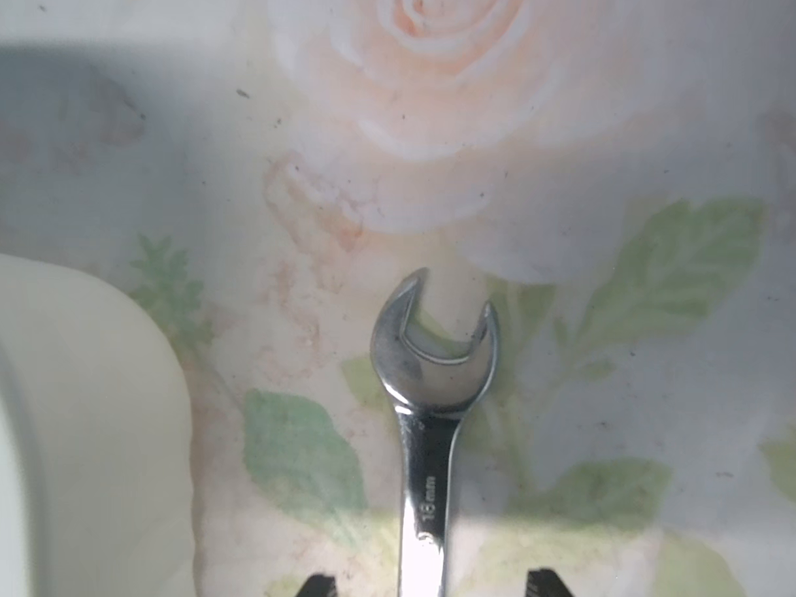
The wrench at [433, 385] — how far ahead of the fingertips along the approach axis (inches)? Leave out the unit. 1.7
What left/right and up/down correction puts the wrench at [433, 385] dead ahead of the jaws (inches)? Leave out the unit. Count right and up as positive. [+0.2, +0.8]
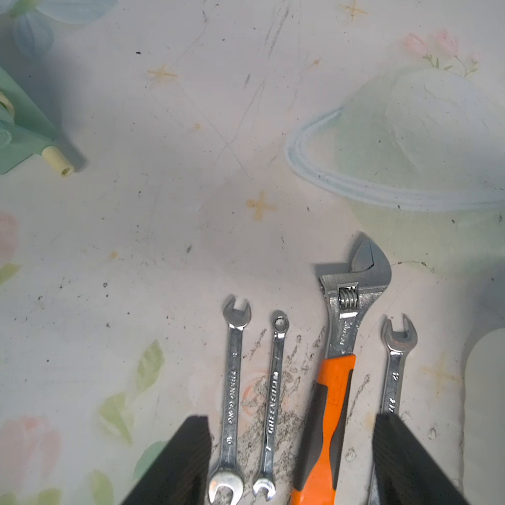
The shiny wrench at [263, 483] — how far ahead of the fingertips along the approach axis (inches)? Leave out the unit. 2.4
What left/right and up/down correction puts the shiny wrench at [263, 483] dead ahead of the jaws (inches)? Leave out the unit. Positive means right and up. [-0.7, -5.8]
